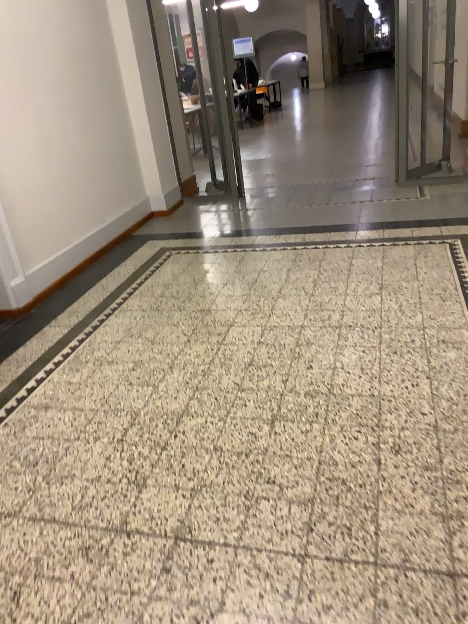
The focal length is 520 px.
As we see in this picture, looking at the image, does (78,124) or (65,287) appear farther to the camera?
(78,124)

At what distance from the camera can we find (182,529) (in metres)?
1.65

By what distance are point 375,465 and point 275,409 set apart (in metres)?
0.50

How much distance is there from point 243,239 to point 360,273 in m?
1.25

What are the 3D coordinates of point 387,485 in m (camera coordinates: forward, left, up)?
(1.70, -0.51, -0.59)

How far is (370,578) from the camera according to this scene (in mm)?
1409

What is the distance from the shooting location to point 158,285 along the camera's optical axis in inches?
141

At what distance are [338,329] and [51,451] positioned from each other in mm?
1490

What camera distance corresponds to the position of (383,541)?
59.5 inches

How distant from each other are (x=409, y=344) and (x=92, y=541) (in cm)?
163

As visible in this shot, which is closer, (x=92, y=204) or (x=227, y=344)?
(x=227, y=344)

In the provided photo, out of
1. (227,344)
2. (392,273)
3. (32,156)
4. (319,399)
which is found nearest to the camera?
(319,399)

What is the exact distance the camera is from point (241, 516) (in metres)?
1.66

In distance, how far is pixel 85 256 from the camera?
4.22 meters

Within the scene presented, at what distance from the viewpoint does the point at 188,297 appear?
3.32 m

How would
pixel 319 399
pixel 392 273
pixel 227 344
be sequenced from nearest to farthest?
1. pixel 319 399
2. pixel 227 344
3. pixel 392 273

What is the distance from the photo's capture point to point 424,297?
9.51 feet

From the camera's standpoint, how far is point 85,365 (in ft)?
8.84

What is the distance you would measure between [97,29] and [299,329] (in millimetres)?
3455

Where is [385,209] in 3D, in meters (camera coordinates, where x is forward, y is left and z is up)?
(4.43, -1.30, 0.82)

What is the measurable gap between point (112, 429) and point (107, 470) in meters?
0.26

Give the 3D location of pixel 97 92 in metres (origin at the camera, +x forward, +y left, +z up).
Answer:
(4.46, 1.17, 1.83)

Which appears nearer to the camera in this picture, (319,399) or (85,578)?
(85,578)
